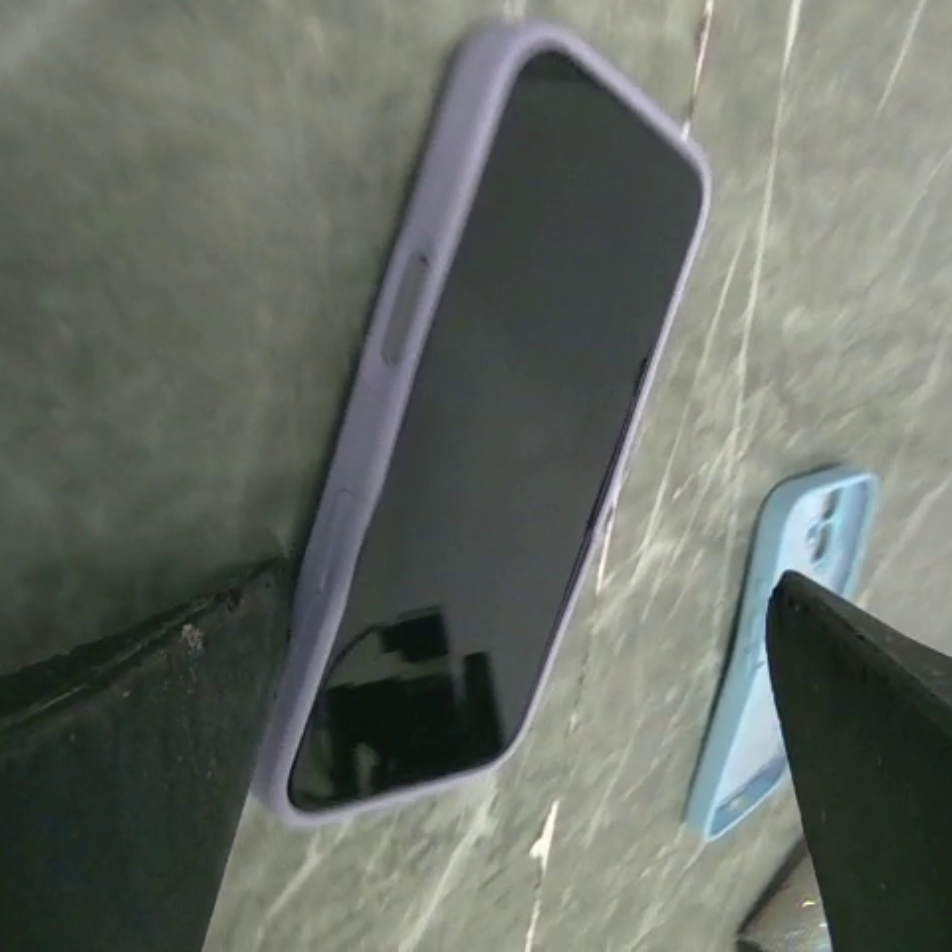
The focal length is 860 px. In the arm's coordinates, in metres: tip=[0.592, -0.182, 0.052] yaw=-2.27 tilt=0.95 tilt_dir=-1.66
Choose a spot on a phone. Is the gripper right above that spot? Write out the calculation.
Phone: pixel (510, 417)
Going straight down, the gripper lands at: (433, 539)
Error right in the image ≈ 0.020 m
Error up in the image ≈ 0.020 m
Image right, in the arm's axes = (cos(yaw), sin(yaw)) = (cos(-2.27), sin(-2.27)) = (-0.644, -0.765)
Image up, in the arm's axes = (-sin(yaw), cos(yaw)) = (0.765, -0.644)
Move = error right · image right + error up · image up = 0.020 · (-0.644, -0.765) + 0.020 · (0.765, -0.644) = (0.002, -0.028) m
Target = tip + move = (0.592, -0.182) + (0.002, -0.028) = (0.594, -0.210) m
Distance to move = √(0.002² + (-0.028)²) = 0.028 m
Lined up (within 0.02 m)? 0.028 ≥ 0.02, so no
